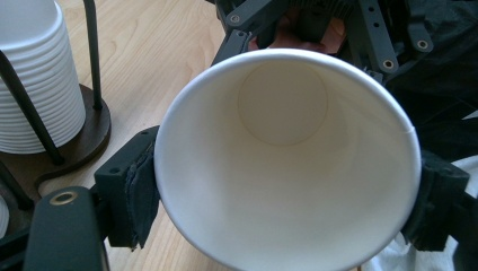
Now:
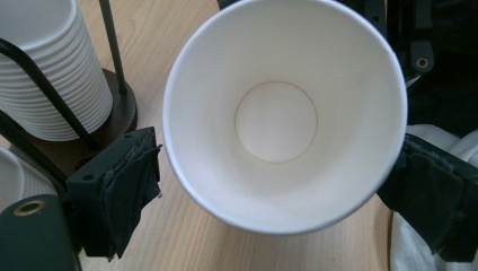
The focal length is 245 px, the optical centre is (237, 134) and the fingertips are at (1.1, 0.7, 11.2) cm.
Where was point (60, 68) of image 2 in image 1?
[36, 73]
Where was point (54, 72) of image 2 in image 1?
[30, 77]
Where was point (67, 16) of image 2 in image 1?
[51, 23]
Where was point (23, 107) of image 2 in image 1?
out of view
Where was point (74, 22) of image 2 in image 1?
[58, 30]
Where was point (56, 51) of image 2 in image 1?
[35, 55]
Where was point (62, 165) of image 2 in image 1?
[20, 180]
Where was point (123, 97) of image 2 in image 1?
[97, 113]
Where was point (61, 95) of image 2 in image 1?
[33, 102]
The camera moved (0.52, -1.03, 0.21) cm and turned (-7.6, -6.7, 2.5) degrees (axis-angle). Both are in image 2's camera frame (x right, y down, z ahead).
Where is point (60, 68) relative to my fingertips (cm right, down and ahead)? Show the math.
Same point in image 1: (36, 73)
Lens distortion: small
With the camera's turn undone = (36, 73) rotated by (7.6, 6.7, -2.5) degrees = (71, 52)
Shift in y = 52 - 68 = -16 px
Pixels from centre = 52 - 134 = -82 px
Depth = (focal length * move down - pixels from centre * move ahead) / shift = (245 * (-1.03) - (-82) * 0.21) / (-16) = (-252.35 - (-17.22)) / (-16) = -235.13 / (-16) = 14.7 cm
Right of the camera ~ -10.8 cm
Down from the camera ~ -4.0 cm
From the fingertips = (right, down, depth) - fingertips = (-10.8, -4.0, 14.7) - (1.1, 0.7, 11.2) = (-11.9, -4.7, 3.5) cm
Between the fingers? no
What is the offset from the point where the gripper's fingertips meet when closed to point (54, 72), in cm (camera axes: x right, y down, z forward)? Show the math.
Same point in image 1: (30, 77)
Lens distortion: small
With the camera's turn undone = (30, 77) rotated by (7.6, 6.7, -2.5) degrees = (66, 56)
Shift in y = 56 - 72 = -16 px
Pixels from centre = 56 - 134 = -78 px
Depth = (focal length * move down - pixels from centre * move ahead) / shift = (245 * (-1.03) - (-78) * 0.21) / (-16) = (-252.35 - (-16.38)) / (-16) = -235.97 / (-16) = 14.7 cm
Right of the camera ~ -11.1 cm
Down from the camera ~ -3.8 cm
From the fingertips = (right, down, depth) - fingertips = (-11.1, -3.8, 14.7) - (1.1, 0.7, 11.2) = (-12.2, -4.5, 3.5) cm
Between the fingers? no
